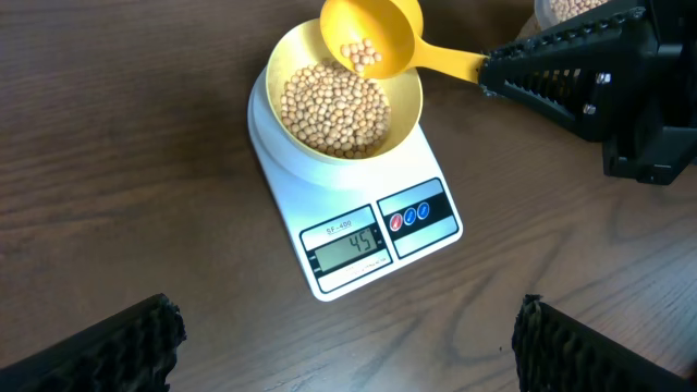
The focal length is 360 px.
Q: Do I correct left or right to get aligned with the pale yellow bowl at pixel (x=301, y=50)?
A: Left
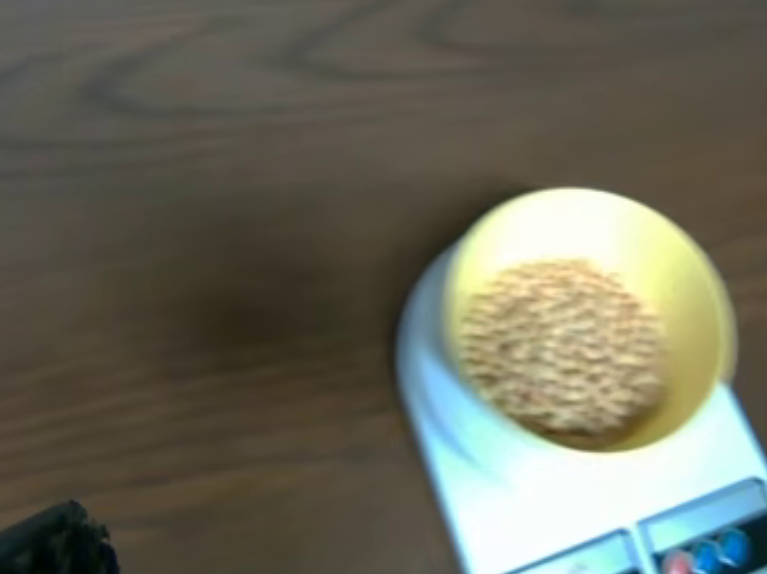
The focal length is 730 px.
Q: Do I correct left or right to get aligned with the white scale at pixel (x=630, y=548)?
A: Right
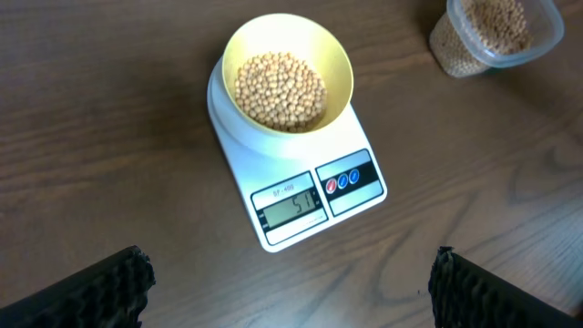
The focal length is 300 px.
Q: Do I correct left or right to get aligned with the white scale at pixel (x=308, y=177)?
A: Right
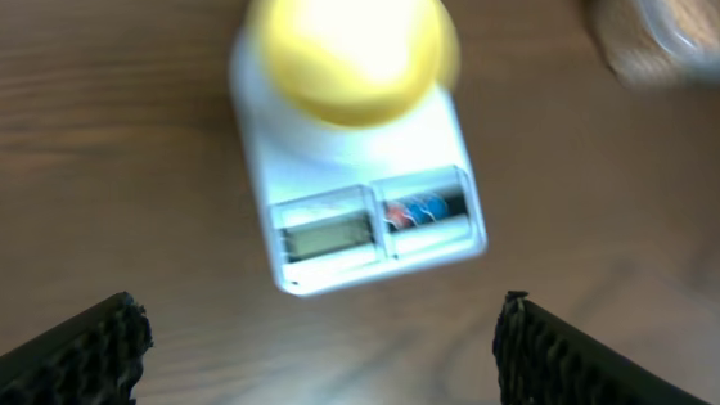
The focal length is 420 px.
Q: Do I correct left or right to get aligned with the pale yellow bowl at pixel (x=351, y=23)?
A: Right
